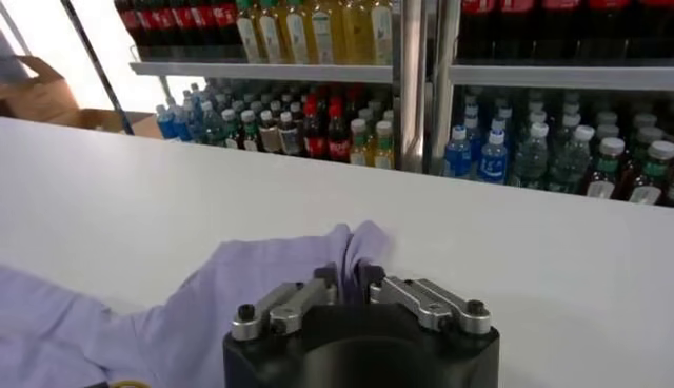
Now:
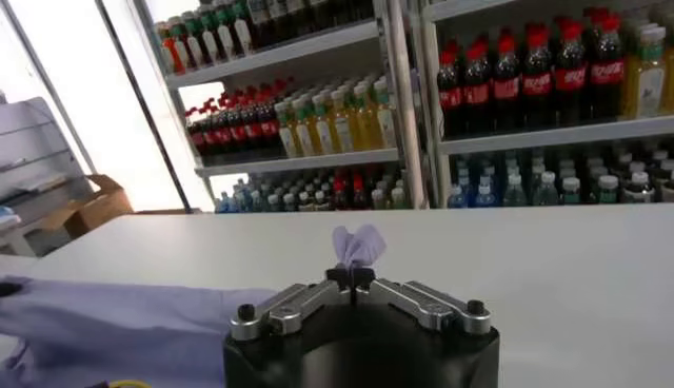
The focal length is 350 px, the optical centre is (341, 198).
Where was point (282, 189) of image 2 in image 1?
[242, 103]
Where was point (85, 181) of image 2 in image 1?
[18, 64]
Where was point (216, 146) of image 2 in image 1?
[154, 32]
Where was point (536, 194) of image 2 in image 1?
[562, 153]
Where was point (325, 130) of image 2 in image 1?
[299, 28]
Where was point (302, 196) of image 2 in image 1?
[265, 116]
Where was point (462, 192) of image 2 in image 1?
[467, 137]
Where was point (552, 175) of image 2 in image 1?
[591, 131]
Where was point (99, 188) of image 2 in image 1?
[36, 74]
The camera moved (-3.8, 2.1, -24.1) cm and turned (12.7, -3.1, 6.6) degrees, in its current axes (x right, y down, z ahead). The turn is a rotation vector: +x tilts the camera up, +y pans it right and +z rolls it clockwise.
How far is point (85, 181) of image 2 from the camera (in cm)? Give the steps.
Match in image 1: (18, 64)
Lens distortion: small
Without the rotation = (18, 64) rotated by (-12.7, 3.1, -6.6) degrees = (57, 184)
Shift in x = 57 - 85 = -28 px
Pixels from centre = 57 - 341 = -284 px
Depth = (focal length · move right - pixels from centre · move ahead) / shift = (350 · (-3.8) - (-284) · (-24.1)) / (-28) = (-1330 - 6844.4) / (-28) = -8174.4 / (-28) = 291.9 cm
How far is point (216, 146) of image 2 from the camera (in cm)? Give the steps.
Match in image 1: (154, 32)
Lens distortion: small
Without the rotation = (154, 32) rotated by (-12.7, 3.1, -6.6) degrees = (177, 141)
Shift in x = 177 - 216 = -39 px
Pixels from centre = 177 - 341 = -164 px
Depth = (focal length · move right - pixels from centre · move ahead) / shift = (350 · (-3.8) - (-164) · (-24.1)) / (-39) = (-1330 - 3952.4) / (-39) = -5282.4 / (-39) = 135.4 cm
